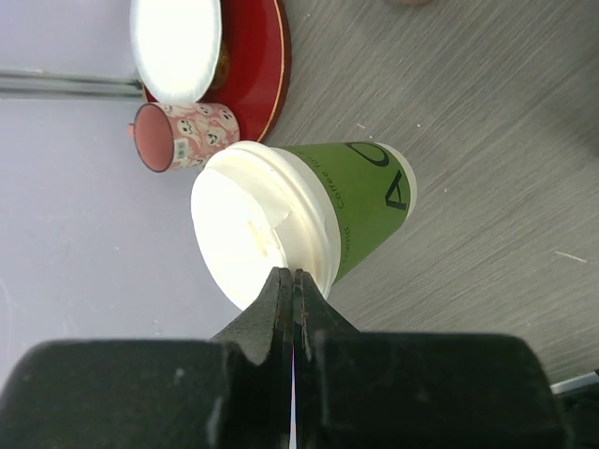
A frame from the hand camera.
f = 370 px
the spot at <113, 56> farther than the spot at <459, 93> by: 10.8 inches
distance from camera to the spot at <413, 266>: 16.7 inches
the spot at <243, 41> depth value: 19.2 inches
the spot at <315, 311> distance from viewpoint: 3.7 inches
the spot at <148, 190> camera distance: 23.3 inches
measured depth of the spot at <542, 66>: 12.2 inches
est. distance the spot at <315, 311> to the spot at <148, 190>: 22.2 inches
